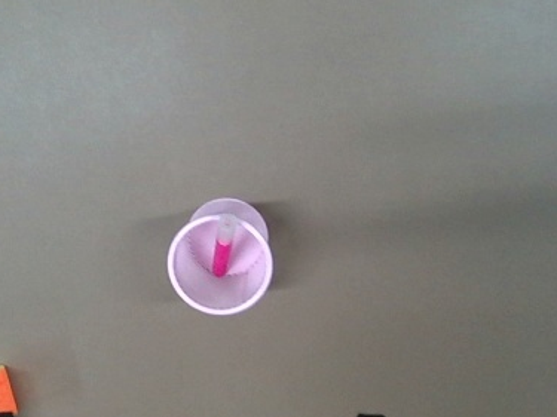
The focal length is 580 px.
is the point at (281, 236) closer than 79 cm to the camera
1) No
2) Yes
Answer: 2
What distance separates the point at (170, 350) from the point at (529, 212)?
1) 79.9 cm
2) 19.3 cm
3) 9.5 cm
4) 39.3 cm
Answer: 4
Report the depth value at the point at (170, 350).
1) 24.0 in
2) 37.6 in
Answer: 1
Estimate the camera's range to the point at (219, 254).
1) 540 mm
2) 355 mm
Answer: 1
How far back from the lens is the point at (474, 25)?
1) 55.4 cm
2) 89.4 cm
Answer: 1
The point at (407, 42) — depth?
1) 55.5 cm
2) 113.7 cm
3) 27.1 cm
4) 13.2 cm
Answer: 1
